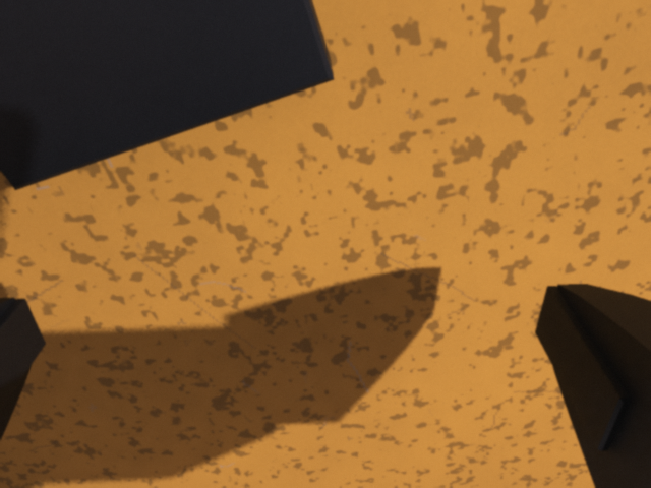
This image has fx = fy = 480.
the point at [556, 110] to the block at [140, 73] straight line: 80 millimetres
the point at [373, 113] depth estimate: 98 millimetres
camera-to-block at [140, 73] distance: 76 millimetres
